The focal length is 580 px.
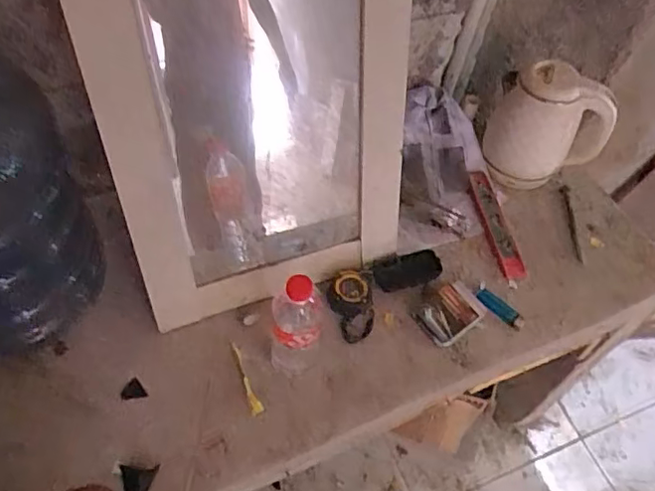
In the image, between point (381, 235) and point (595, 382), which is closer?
point (381, 235)

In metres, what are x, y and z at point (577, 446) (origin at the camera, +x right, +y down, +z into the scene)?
(0.652, 0.523, 1.524)

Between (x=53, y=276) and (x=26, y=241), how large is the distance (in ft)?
0.19

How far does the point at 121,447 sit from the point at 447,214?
62.1cm

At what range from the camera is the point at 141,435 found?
77.2 cm

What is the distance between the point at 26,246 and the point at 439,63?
73.5 centimetres

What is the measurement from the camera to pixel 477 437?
149.4cm

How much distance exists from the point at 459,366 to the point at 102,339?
0.51 m

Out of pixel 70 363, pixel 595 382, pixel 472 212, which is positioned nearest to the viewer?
pixel 70 363

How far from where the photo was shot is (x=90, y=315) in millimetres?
803

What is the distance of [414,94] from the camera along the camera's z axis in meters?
1.02

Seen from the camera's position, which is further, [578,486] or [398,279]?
[578,486]

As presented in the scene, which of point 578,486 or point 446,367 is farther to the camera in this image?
point 578,486

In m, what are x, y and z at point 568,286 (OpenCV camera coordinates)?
(0.396, 0.068, 0.956)

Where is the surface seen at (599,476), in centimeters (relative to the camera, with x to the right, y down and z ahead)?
(68.9, 58.4, 148.3)

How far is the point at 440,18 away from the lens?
0.94 metres

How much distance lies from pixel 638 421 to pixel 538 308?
3.045 ft

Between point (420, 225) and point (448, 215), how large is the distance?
0.05m

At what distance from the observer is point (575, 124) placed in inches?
37.48

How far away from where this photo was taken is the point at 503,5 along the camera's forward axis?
95.7cm

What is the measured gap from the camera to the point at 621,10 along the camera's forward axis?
102.9 cm

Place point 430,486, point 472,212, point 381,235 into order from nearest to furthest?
point 381,235
point 472,212
point 430,486

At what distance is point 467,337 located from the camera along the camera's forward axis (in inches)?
34.76
